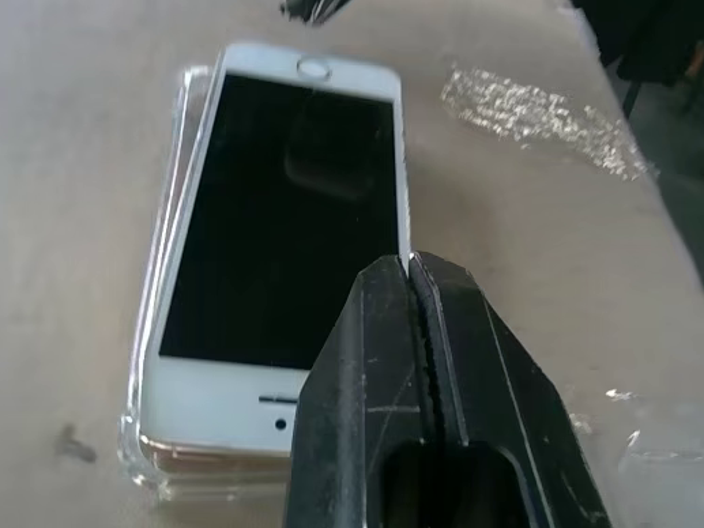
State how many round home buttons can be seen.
One
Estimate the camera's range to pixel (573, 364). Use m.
Pixel (573, 364) has a depth from the camera of 0.148 m.
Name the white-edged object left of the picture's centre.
A smartphone
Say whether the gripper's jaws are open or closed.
The gripper's jaws are closed, or very nearly so.
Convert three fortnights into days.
42 days
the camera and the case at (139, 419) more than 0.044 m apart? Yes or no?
Yes.
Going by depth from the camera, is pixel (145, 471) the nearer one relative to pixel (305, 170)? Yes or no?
Yes.
